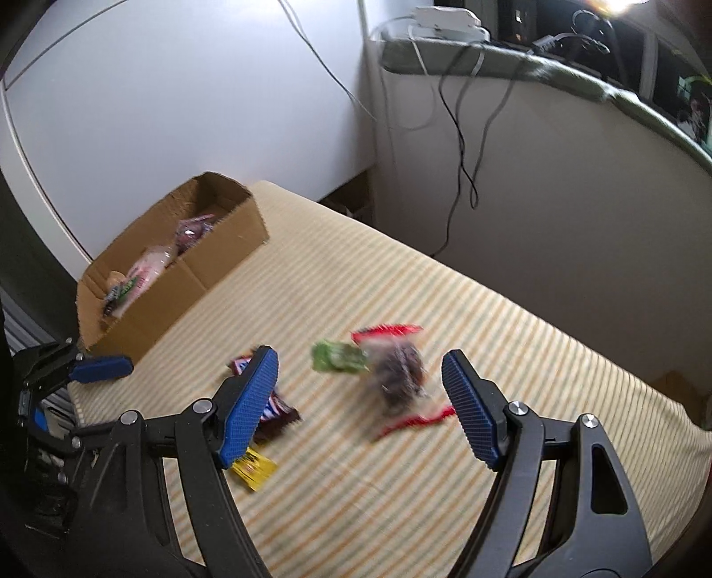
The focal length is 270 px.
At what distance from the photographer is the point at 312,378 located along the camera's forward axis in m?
0.202

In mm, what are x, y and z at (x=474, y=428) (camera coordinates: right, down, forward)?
(38, 49, 75)

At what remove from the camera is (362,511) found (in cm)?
13.4

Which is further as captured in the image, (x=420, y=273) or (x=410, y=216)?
(x=410, y=216)

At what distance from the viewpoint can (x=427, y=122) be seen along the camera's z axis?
46.8 cm

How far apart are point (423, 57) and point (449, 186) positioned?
28.1cm

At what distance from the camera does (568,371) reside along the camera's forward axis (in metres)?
0.168

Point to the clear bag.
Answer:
[398, 378]

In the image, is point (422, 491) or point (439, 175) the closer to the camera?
point (422, 491)

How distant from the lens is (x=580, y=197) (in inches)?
12.96

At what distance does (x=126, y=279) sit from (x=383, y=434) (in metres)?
0.326

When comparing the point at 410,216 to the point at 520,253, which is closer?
the point at 520,253

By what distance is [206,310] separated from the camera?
25.4 cm

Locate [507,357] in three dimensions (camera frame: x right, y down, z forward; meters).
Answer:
(0.120, 0.062, 0.189)

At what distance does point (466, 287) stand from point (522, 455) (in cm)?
19.9

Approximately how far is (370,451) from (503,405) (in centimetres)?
12.6

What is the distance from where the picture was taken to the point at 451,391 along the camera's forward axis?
0.322 feet

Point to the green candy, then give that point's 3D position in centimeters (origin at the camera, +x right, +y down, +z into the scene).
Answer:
(338, 356), at (-1.5, 6.0, 20.8)

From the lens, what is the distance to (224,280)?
277mm
